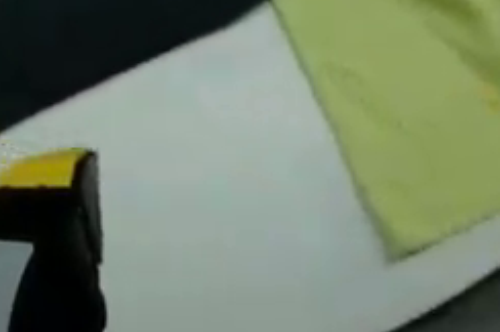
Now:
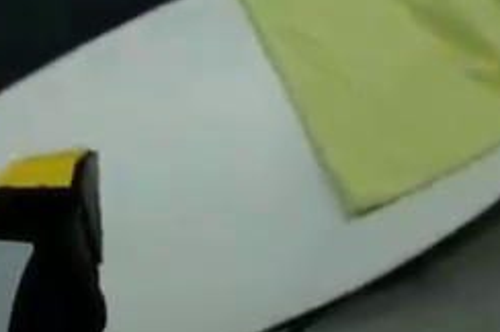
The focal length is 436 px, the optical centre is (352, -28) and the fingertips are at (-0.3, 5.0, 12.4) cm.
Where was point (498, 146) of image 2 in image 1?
out of view
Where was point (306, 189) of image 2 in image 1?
[347, 230]
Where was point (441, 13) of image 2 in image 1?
[484, 54]
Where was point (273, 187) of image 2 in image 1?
[312, 225]
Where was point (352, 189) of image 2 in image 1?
[395, 232]
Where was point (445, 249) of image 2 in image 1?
[479, 289]
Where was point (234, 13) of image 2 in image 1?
[279, 47]
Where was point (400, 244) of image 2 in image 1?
[439, 286]
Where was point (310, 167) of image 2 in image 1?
[353, 207]
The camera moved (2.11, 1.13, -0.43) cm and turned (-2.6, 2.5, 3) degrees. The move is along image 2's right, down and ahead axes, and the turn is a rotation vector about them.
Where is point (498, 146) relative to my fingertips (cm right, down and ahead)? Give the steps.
In image 1: out of view, so can't triangulate
Estimated depth ≈ 26.1 cm
Right of the camera ≈ 9.7 cm
Down from the camera ≈ 11.5 cm
Offset = (right, down, depth) - fingertips = (9.7, 11.5, 26.1) - (-0.3, 5.0, 12.4) = (10.0, 6.5, 13.7) cm
Between the fingers? no
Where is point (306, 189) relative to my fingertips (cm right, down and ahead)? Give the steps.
In image 1: (347, 230)
Lens distortion: too large to triangulate
Estimated depth ≈ 21.1 cm
Right of the camera ≈ -2.5 cm
Down from the camera ≈ 11.6 cm
Offset = (right, down, depth) - fingertips = (-2.5, 11.6, 21.1) - (-0.3, 5.0, 12.4) = (-2.2, 6.6, 8.7) cm
Between the fingers? no
